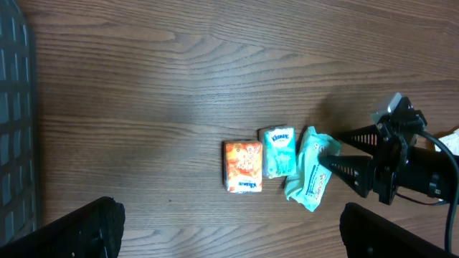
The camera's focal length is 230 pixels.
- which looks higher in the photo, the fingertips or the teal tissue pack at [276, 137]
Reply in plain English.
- In the photo, the teal tissue pack at [276, 137] appears higher than the fingertips.
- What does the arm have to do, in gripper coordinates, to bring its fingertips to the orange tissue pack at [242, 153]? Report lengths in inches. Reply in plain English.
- Shift 0.7 inches to the right, 4.0 inches down and 8.3 inches forward.
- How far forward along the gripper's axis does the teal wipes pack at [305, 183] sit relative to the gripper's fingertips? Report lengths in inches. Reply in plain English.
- Looks like 8.6 inches.
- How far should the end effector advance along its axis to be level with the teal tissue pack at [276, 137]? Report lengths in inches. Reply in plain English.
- Close to 9.1 inches.
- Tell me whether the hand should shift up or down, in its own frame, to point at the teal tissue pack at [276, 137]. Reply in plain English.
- In the gripper's own frame, pointing straight at the teal tissue pack at [276, 137] requires the gripper to move down.
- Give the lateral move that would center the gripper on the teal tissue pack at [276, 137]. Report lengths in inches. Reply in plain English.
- 2.6 inches to the right, roughly.
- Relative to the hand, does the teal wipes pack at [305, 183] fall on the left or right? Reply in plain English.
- Right!
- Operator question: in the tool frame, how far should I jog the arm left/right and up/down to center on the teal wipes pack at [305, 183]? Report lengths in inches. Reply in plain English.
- Aligning the claw with the teal wipes pack at [305, 183] in gripper coordinates takes 4.6 inches to the right and 6.5 inches down.
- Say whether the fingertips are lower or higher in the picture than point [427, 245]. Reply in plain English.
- In the picture, the fingertips appear higher than point [427, 245].
